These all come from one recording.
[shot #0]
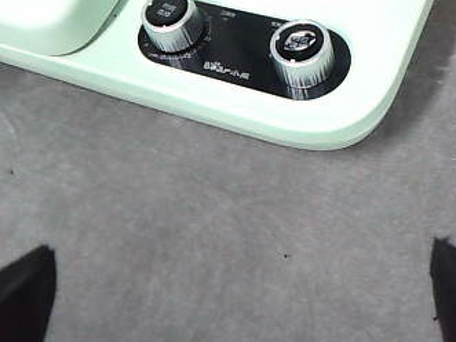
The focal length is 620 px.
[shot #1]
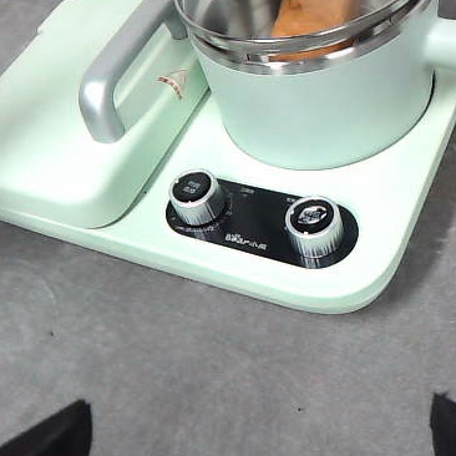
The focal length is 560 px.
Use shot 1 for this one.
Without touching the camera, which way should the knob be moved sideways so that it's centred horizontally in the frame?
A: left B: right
A
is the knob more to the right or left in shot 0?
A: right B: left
A
